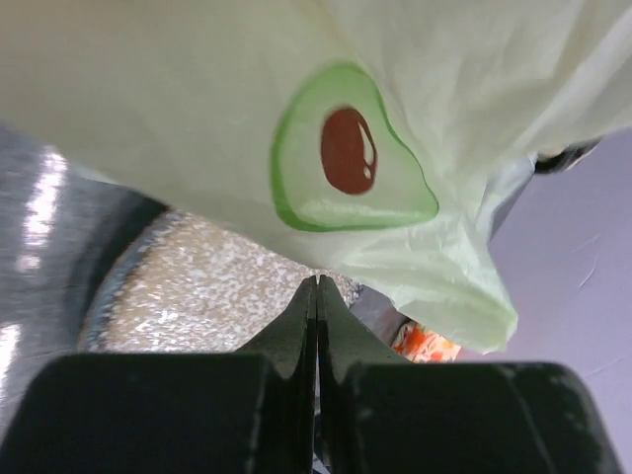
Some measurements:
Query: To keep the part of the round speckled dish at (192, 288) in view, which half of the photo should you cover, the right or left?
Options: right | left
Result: right
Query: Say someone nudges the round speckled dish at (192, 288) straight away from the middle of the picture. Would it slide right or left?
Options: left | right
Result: left
